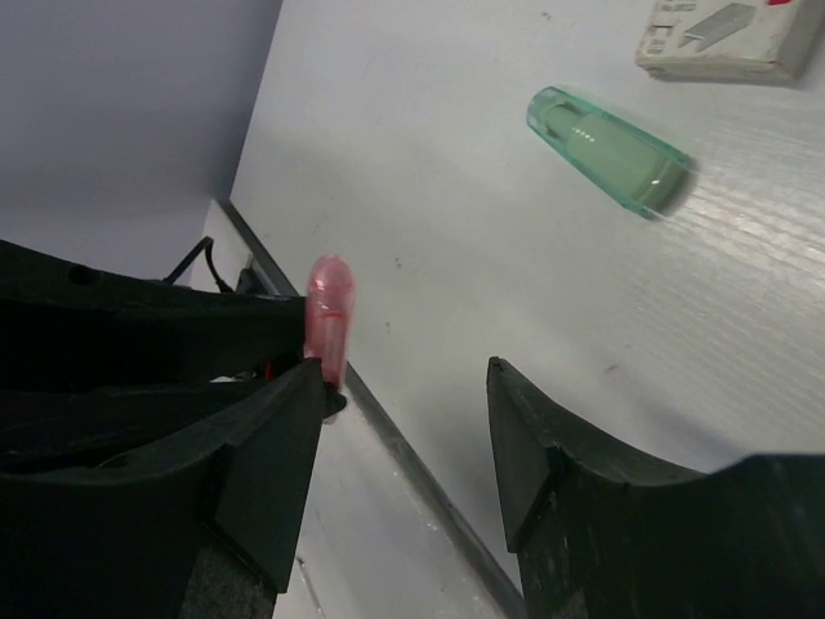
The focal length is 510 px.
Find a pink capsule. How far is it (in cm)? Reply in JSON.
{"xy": [330, 289], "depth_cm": 13.5}
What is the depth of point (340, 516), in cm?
33.8
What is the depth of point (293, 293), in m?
0.455
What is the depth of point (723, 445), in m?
0.165
